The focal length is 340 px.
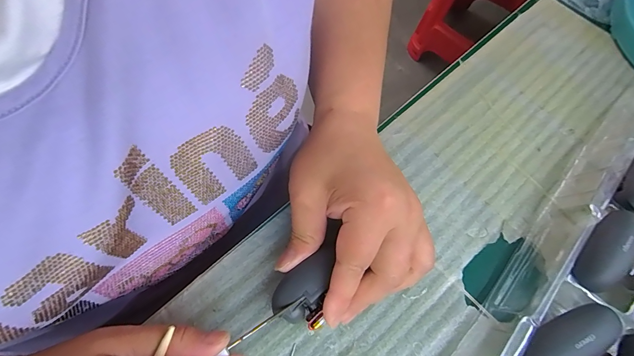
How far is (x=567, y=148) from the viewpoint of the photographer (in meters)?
0.303

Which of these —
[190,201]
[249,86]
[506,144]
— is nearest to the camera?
[249,86]

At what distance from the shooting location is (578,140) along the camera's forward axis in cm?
30.5

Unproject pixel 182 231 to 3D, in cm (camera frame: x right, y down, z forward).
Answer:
(-8.6, 3.4, 21.4)

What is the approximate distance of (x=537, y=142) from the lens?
0.305 m

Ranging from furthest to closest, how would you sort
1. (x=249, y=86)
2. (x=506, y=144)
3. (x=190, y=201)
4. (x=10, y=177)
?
(x=506, y=144)
(x=190, y=201)
(x=249, y=86)
(x=10, y=177)

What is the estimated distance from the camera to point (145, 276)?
21.5 cm

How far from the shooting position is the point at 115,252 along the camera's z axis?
177mm

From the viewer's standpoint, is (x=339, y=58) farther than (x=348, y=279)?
Yes

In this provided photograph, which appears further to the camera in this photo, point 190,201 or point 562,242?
point 562,242

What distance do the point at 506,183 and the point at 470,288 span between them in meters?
0.095

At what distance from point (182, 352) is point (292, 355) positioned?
7.4 cm

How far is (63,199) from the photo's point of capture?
147 millimetres

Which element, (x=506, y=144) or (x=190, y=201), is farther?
(x=506, y=144)

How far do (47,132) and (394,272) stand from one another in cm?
18.8

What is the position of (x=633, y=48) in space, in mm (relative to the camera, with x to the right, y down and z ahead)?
(311, -127, 343)

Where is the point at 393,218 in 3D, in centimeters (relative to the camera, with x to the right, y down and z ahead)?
(4.6, 2.5, 20.6)

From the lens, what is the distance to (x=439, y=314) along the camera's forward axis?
0.237 m

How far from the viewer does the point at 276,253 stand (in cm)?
25.5

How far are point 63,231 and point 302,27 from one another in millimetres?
159

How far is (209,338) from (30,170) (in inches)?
4.93

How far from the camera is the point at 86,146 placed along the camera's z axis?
0.144 metres

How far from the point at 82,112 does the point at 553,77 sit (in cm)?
38.2
